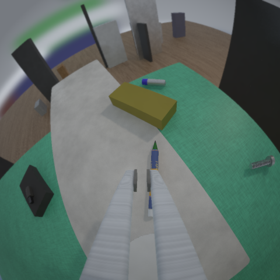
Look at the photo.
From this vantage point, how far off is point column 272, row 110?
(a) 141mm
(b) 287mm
b
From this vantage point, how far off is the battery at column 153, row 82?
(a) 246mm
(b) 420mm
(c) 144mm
a
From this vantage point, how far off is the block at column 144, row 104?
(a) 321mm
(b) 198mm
b
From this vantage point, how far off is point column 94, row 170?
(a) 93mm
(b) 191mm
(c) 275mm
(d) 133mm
b
